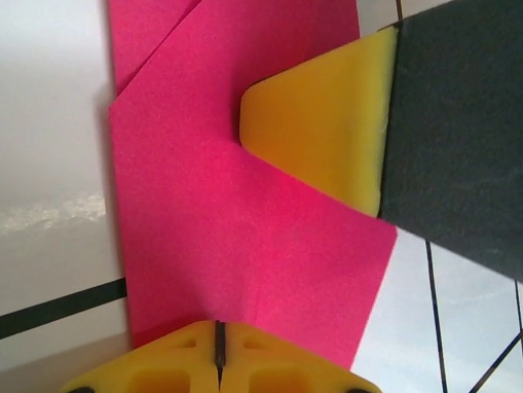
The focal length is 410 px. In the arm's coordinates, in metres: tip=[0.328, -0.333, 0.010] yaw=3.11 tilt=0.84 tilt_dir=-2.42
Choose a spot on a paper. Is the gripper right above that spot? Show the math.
Paper: at (230, 241)
Going straight down, the gripper lands at: (210, 339)
Offset right in the picture ≈ 0.005 m
Offset up in the picture ≈ 0.023 m
Picture right, in the arm's axes = (cos(yaw), sin(yaw)) = (cos(3.11), sin(3.11)) = (-1.000, 0.032)
Picture up, in the arm's axes = (-sin(yaw), cos(yaw)) = (-0.032, -1.000)
Move = offset right × picture right + offset up × picture up = 0.005 × (-1.000, 0.032) + 0.023 × (-0.032, -1.000) = (-0.006, -0.023) m
Target = tip + move = (0.328, -0.333) + (-0.006, -0.023) = (0.322, -0.356) m
Distance to move = √((-0.006)² + (-0.023)²) = 0.024 m
Lined up (within 0.02 m)? 0.024 ≥ 0.02, so no
